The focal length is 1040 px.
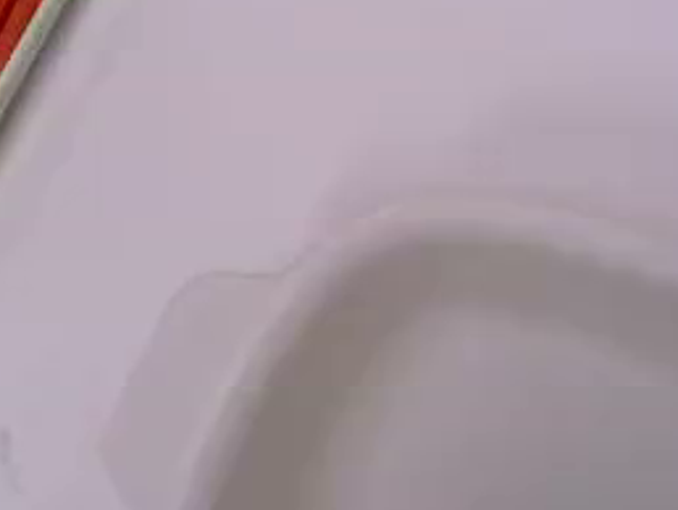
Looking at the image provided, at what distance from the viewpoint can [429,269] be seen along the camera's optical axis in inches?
9.89

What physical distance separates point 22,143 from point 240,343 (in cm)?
12.1

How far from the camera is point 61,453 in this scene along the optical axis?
0.288 m

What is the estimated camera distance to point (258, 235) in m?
0.291

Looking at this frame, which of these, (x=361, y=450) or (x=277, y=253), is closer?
(x=361, y=450)

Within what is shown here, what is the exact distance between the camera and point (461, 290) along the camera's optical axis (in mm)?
259

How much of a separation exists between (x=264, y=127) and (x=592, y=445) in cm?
12.4

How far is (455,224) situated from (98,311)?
114 mm

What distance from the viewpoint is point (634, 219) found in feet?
0.881

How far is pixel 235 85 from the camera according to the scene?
11.98 inches

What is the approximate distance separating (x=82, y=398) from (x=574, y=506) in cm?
13.4

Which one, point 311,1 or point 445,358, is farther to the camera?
point 311,1

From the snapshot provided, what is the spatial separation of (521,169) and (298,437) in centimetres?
9.2

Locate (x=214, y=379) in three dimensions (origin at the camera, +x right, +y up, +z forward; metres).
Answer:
(-0.029, -0.028, 0.240)

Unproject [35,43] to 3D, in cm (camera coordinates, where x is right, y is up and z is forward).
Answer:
(-9.6, 6.7, 31.5)

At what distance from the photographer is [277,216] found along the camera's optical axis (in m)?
0.291

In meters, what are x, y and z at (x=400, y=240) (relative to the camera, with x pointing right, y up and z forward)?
(0.014, 0.004, 0.241)

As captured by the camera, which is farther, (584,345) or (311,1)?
(311,1)

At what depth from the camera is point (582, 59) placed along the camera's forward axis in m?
0.282

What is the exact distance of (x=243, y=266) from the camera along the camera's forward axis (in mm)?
290

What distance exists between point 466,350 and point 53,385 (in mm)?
117

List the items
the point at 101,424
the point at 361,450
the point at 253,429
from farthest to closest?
the point at 101,424 > the point at 361,450 > the point at 253,429

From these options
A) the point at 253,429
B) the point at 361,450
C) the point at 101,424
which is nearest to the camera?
the point at 253,429
